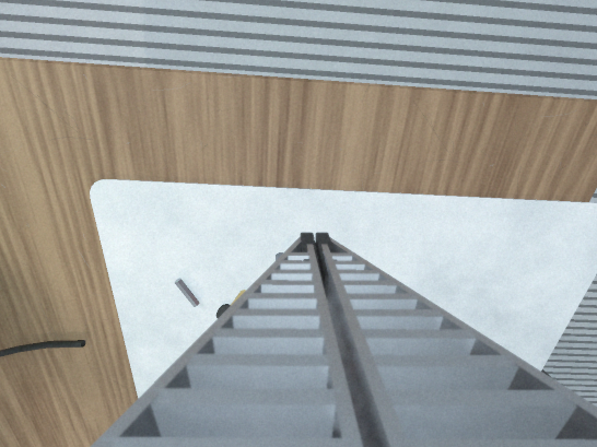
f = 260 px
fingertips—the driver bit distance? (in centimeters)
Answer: That's about 17.0cm.
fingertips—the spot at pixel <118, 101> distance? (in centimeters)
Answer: That's about 17.7cm.
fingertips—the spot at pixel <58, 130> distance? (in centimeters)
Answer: That's about 21.0cm.
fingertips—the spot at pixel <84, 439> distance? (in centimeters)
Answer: That's about 42.4cm.
